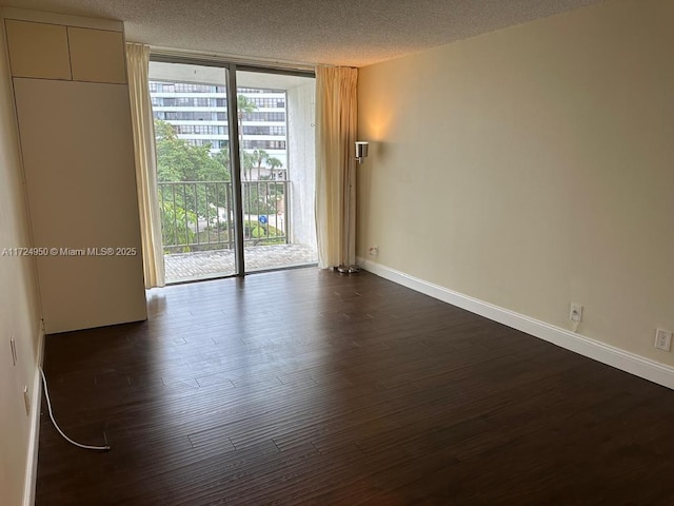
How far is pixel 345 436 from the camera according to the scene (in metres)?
2.31

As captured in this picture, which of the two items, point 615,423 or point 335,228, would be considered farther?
point 335,228

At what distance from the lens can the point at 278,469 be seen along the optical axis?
2.07 metres

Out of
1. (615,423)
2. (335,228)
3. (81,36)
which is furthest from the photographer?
(335,228)

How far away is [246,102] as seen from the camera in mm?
5645

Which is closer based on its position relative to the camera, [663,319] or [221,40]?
[663,319]

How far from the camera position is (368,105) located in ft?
17.5

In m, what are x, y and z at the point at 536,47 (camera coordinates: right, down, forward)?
(1.45, -1.49, 3.37)

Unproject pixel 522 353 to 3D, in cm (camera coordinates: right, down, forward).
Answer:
(132, 71, 328)

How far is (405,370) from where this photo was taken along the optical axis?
3.02 meters

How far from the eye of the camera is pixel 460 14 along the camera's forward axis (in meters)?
3.21

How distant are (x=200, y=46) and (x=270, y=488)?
3878 millimetres

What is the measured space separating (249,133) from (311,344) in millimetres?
3290

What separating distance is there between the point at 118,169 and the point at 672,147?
12.4 feet

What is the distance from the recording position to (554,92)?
3279 mm

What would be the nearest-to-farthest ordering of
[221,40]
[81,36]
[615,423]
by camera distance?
[615,423], [81,36], [221,40]

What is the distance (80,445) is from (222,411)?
68 cm

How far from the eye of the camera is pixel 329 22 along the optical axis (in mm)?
3449

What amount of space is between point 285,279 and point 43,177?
2540 mm

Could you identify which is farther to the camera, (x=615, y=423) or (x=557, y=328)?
(x=557, y=328)

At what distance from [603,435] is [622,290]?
1090 millimetres

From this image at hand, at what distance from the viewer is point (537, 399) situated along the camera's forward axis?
2668mm

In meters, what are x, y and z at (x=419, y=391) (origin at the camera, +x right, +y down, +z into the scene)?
(0.49, 0.82, 2.76)
